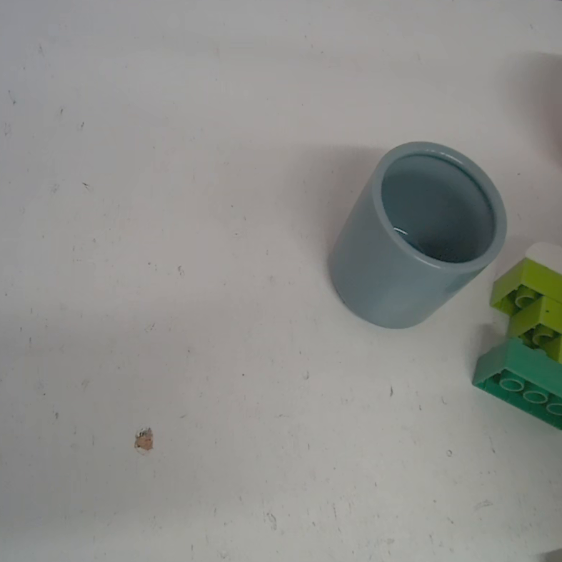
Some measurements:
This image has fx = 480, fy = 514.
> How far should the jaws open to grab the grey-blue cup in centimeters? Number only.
7.0
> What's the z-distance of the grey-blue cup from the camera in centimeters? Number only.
30.0
